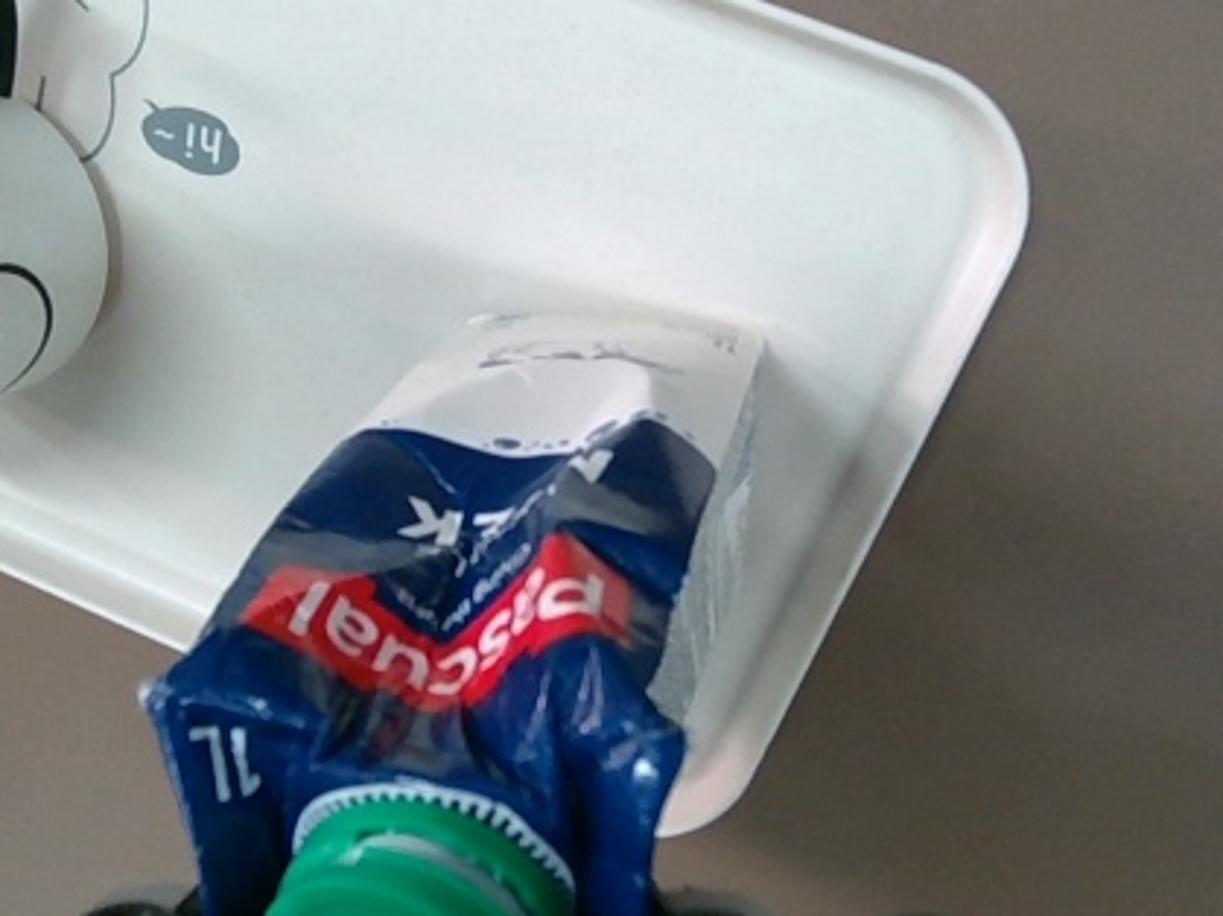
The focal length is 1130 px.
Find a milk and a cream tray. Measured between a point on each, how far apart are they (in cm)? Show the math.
Milk: pixel (462, 602), depth ≈ 13.6 cm
Cream tray: pixel (547, 103), depth ≈ 27.7 cm
Offset in the image plane ≈ 10.2 cm
Depth offset = 27.7 - 13.6 = 14.1 cm
Straight-line distance = √(offset in the image plane² + depth offset²) = √(10.2² + 14.1²) = 17.4 cm
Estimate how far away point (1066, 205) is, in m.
0.262
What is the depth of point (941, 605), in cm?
29.5
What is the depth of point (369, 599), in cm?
13.2
